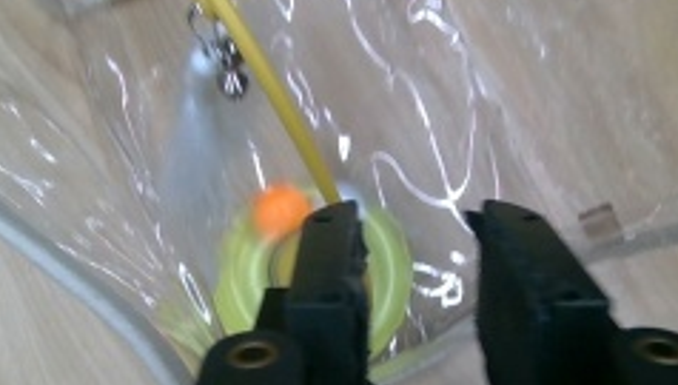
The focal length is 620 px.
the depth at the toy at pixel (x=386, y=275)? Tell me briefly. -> Around 0.278 meters.
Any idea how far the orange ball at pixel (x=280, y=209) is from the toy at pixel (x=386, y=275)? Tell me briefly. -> approx 0.056 meters
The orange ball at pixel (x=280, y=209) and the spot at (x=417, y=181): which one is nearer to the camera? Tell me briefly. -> The orange ball at pixel (x=280, y=209).
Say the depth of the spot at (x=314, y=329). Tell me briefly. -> Around 0.078 meters.
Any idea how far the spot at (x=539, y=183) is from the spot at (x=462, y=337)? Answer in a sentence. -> They're about 0.095 meters apart.
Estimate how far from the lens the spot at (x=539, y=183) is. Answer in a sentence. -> It's about 0.338 meters away.
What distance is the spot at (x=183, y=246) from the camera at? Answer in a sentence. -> The depth is 0.308 meters.
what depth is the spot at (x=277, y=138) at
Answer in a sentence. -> It's roughly 0.325 meters from the lens.
